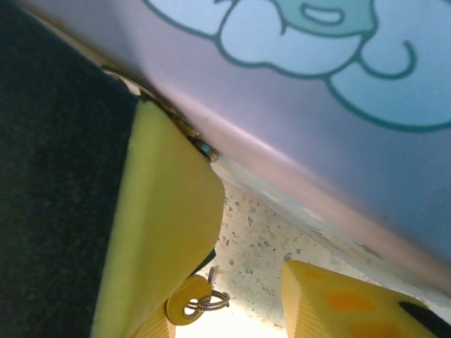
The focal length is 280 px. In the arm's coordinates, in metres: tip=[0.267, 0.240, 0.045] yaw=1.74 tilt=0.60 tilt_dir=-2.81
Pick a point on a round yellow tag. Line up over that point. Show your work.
Round yellow tag: at (185, 304)
Spot straight below the gripper: (238, 256)
Offset right in the picture ≈ -0.011 m
Offset up in the picture ≈ -0.004 m
Picture right, in the arm's axes = (cos(yaw), sin(yaw)) = (cos(1.74), sin(1.74)) = (-0.168, 0.986)
Picture up, in the arm's axes = (-sin(yaw), cos(yaw)) = (-0.986, -0.168)
Move = offset right × picture right + offset up × picture up = -0.011 × (-0.168, 0.986) + (-0.004) × (-0.986, -0.168) = (0.006, -0.010) m
New position = tip + move = (0.267, 0.240) + (0.006, -0.010) = (0.273, 0.230) m
Distance to move = √(0.006² + (-0.010)²) = 0.012 m
Lined up before the move (within 0.02 m)? 0.012 < 0.02, so yes
